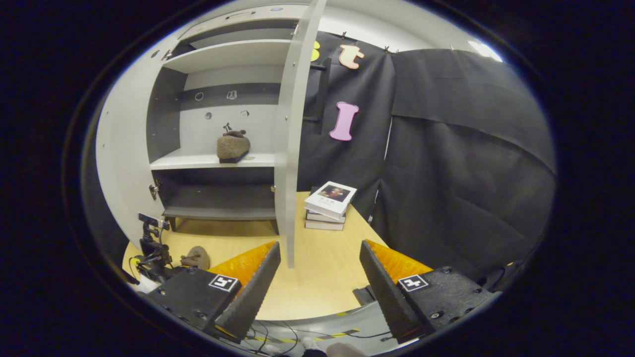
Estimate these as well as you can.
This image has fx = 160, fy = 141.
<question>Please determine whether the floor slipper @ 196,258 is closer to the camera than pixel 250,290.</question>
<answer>no</answer>
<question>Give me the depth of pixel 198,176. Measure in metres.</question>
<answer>0.604 metres</answer>
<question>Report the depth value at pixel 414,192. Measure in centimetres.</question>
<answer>89.8 centimetres</answer>
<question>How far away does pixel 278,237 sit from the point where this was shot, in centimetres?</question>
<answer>56.0 centimetres</answer>
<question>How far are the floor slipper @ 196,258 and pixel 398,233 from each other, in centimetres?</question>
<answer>119.7 centimetres</answer>
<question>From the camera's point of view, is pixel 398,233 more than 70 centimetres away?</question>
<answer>yes</answer>
